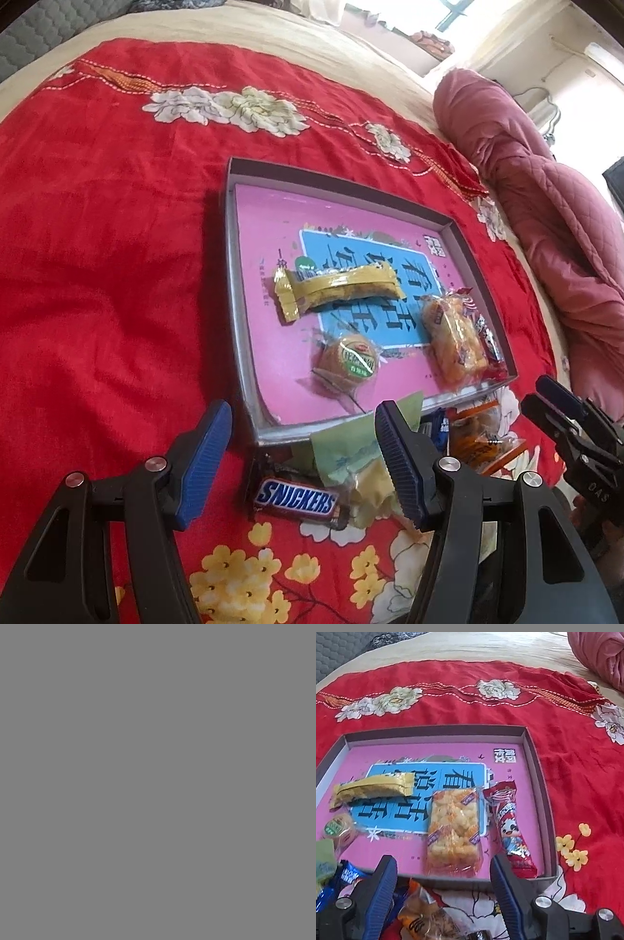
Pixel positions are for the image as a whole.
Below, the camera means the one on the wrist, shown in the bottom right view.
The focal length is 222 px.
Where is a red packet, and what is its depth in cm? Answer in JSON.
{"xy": [507, 830], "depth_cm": 19.1}
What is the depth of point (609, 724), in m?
0.328
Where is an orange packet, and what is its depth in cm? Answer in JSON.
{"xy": [433, 932], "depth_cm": 13.4}
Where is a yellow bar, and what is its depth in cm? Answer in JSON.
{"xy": [372, 790], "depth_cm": 25.5}
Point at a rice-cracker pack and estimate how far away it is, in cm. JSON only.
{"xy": [455, 831], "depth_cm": 19.7}
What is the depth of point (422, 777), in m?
0.288
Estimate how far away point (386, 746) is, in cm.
34.5
